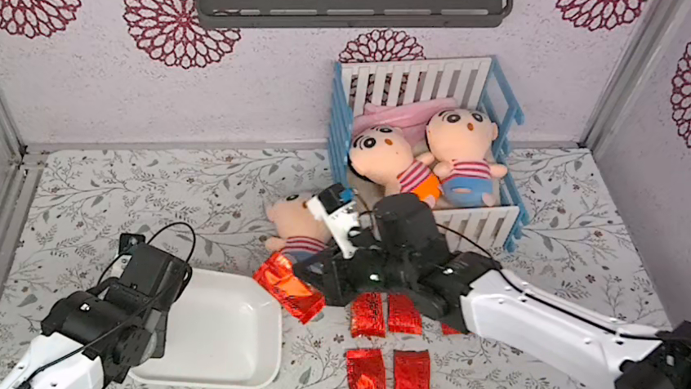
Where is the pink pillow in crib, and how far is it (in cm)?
(410, 118), 113.6 cm
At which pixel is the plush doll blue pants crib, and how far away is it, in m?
(464, 138), 1.027 m
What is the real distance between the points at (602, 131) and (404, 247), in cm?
77.4
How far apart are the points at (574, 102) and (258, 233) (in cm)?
68.5
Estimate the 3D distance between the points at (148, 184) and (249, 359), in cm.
42.3
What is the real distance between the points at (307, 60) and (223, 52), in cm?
15.7
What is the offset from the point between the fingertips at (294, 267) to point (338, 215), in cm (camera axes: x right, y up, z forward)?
5.4, 7.5, -7.7
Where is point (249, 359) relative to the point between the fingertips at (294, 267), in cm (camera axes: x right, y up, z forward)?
-6.7, -15.1, 9.1
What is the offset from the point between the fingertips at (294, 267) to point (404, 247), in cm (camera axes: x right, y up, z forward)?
12.1, 4.0, -15.9
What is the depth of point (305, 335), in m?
0.975
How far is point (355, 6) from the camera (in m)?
0.963
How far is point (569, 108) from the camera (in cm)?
122.5
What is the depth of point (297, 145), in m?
1.253
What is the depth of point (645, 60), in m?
1.092
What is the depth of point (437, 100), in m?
1.146
